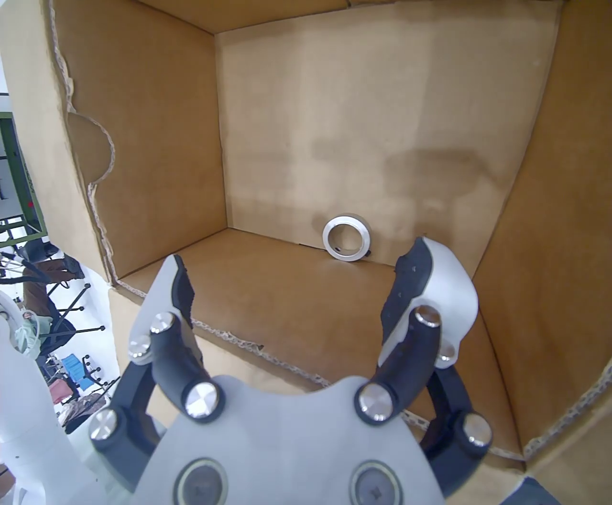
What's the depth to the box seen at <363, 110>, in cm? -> 19.3 centimetres
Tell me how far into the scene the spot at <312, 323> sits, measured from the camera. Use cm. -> 16.4 centimetres
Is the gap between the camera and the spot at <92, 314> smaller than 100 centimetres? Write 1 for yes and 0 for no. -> 0
